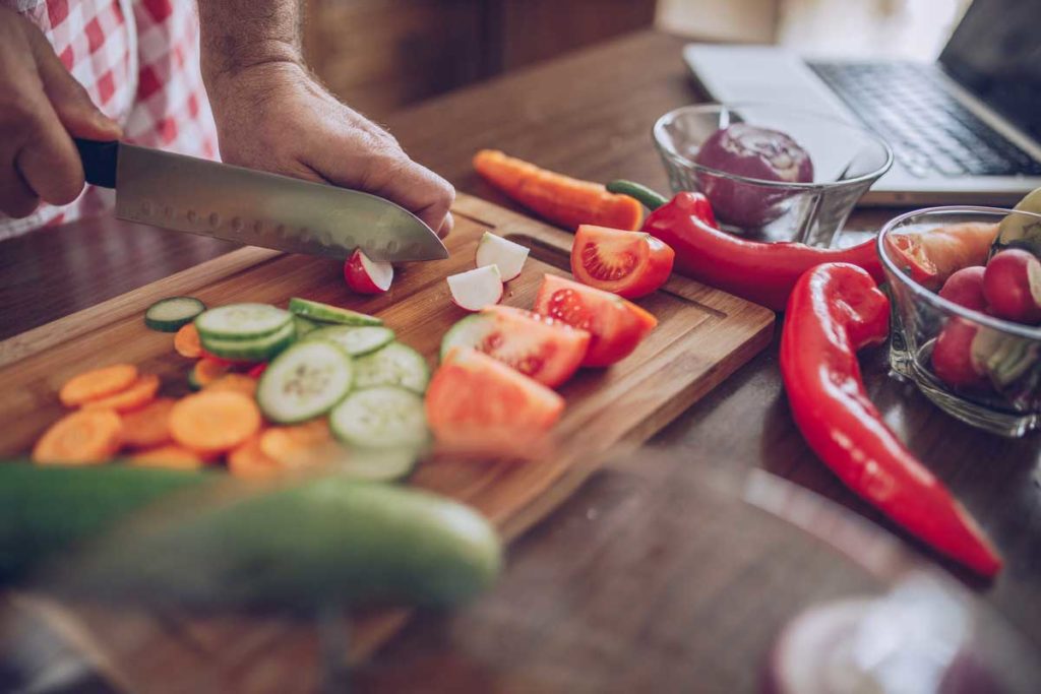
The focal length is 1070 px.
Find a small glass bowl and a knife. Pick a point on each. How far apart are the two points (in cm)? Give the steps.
Small glass bowl: pixel (776, 199), depth ≈ 60.4 cm
Knife: pixel (254, 205), depth ≈ 54.0 cm
Gap across the image ≈ 27.7 cm
Depth gap = 60.4 - 54.0 = 6.4 cm
Straight-line distance = √(gap across the image² + depth gap²) = √(27.7² + 6.4²) = 28.4 cm
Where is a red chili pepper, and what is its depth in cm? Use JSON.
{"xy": [853, 417], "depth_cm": 45.4}
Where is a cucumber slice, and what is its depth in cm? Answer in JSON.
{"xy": [304, 382], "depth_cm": 45.6}
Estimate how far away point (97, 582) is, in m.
0.35
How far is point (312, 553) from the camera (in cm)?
34.6
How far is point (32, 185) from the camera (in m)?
0.51
